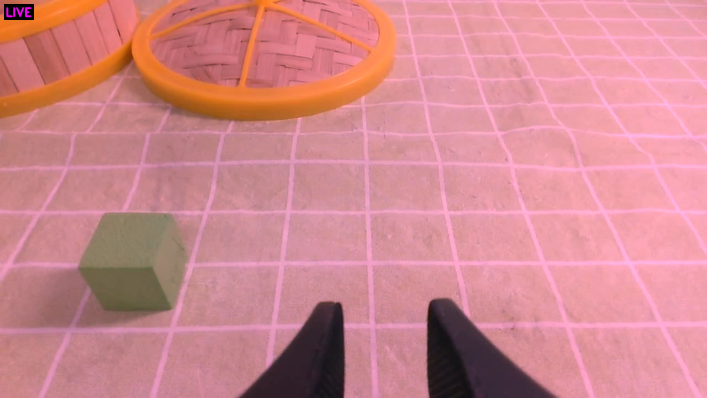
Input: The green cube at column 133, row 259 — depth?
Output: 22.7 cm
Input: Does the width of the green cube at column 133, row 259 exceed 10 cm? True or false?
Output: False
